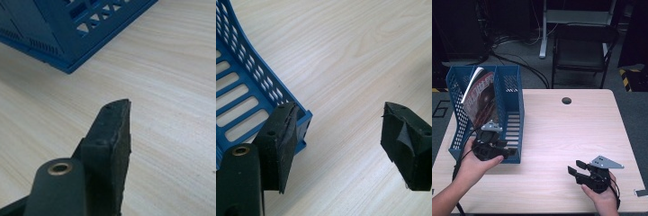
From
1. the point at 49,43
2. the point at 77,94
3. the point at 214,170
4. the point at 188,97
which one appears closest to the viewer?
the point at 214,170

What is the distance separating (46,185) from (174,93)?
7.12 inches

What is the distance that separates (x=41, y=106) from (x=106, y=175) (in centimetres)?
21.6

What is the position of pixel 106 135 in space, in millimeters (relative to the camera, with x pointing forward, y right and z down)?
(76, 0, 7)

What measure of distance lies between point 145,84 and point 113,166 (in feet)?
0.600

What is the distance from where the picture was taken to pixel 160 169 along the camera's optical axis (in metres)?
0.188

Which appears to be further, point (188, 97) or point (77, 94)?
point (77, 94)

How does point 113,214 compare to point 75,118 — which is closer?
point 113,214

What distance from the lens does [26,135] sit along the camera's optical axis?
259 mm

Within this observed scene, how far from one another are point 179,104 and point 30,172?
0.127 meters

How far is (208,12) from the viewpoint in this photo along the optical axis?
293 millimetres

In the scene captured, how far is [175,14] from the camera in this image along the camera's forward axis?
31.1 centimetres

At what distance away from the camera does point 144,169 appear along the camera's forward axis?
0.193 meters

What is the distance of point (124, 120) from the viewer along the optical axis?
8.6cm

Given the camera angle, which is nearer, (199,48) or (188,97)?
(188,97)

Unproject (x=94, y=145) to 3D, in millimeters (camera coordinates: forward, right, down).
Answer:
(72, -3, 10)

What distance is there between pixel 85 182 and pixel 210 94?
17.3cm

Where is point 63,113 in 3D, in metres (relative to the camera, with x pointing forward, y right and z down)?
(0.261, -0.038, 0.005)

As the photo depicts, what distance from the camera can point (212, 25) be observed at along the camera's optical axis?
27.5 cm

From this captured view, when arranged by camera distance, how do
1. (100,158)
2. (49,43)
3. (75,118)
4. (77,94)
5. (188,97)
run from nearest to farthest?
1. (100,158)
2. (188,97)
3. (75,118)
4. (77,94)
5. (49,43)

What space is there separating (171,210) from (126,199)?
0.031 m

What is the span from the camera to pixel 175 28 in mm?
293

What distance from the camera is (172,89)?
0.766 ft
